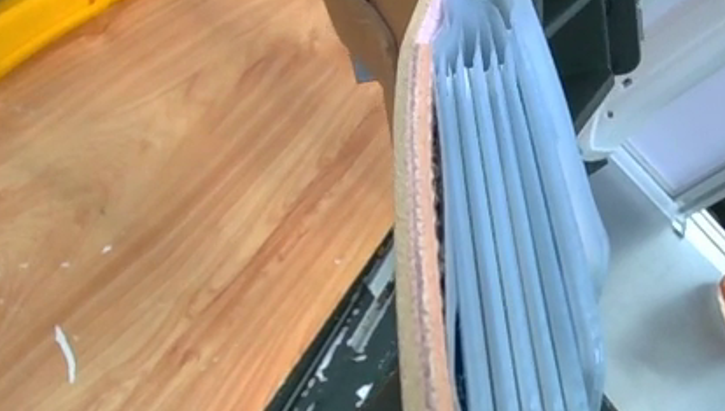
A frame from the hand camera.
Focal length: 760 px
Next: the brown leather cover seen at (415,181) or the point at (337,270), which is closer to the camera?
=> the brown leather cover seen at (415,181)
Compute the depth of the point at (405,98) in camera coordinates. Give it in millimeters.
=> approximately 87 mm
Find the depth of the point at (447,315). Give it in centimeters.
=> approximately 7.5 cm
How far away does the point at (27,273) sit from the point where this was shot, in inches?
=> approximately 18.4 in
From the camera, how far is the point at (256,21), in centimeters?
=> approximately 66.7 cm
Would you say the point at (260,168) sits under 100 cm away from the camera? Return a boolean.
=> true
